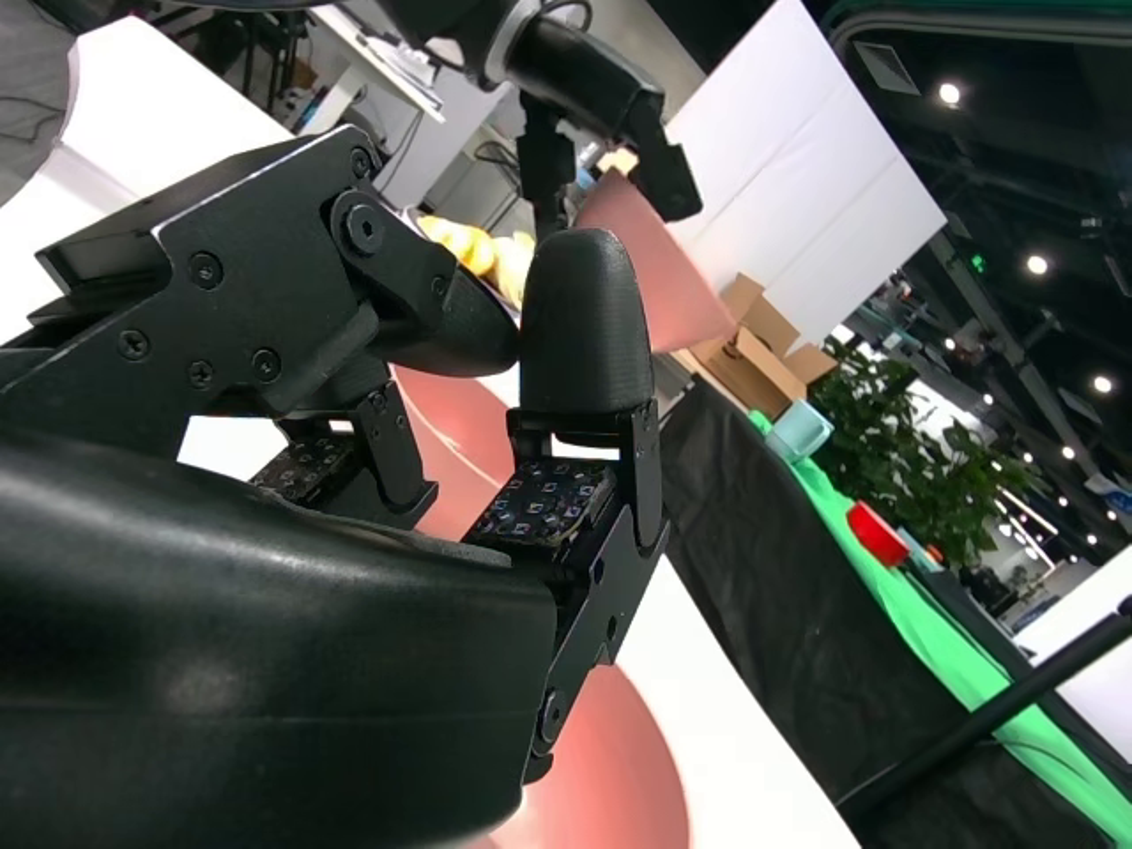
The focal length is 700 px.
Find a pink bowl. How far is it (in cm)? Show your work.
Location: (685, 313)
Opposite edges: (597, 186), (697, 342)
Size in the image = √((697 - 597)² + (342 - 186)²) = 185 px
Physical size ≈ 11.0 cm
Distance = focal length · physical size / size in the image = 700 · 11.0 / 185 = 41.6 cm
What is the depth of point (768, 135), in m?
2.340
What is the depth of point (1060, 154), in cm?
382.8
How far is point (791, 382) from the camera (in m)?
2.326
